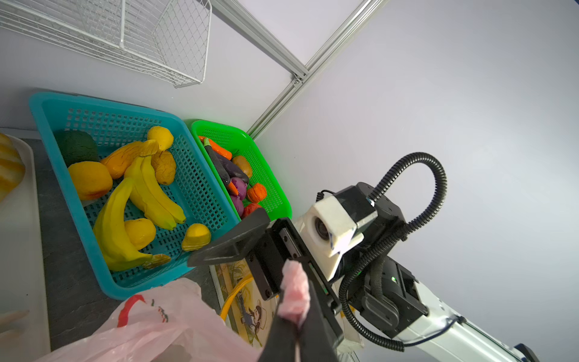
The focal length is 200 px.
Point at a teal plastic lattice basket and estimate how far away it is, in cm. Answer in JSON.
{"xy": [119, 125], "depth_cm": 44.3}
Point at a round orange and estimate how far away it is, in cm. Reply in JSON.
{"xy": [89, 180], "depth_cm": 35.0}
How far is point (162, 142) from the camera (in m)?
0.482
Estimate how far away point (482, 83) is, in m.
0.526
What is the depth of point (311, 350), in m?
0.059
